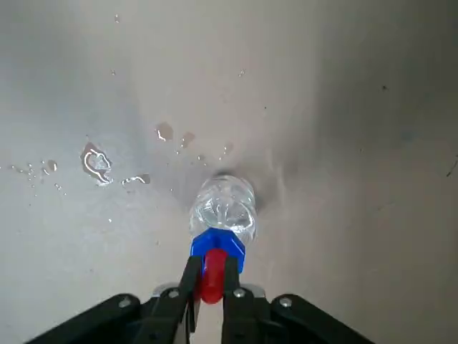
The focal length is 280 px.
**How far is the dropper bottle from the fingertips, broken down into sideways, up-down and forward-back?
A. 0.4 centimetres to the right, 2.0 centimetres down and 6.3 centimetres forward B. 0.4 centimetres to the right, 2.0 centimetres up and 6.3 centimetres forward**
B

